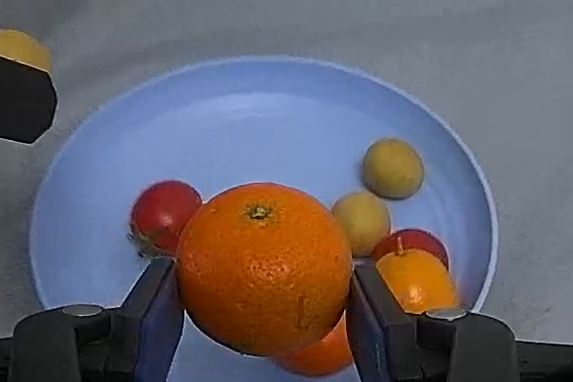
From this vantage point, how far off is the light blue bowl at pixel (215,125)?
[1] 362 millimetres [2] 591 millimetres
1
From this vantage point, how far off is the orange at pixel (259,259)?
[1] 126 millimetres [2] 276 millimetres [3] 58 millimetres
1
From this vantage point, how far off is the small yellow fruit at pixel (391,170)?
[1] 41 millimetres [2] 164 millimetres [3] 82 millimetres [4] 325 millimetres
4
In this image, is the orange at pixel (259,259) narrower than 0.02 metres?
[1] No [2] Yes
1
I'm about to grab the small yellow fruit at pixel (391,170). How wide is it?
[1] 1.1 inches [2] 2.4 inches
1
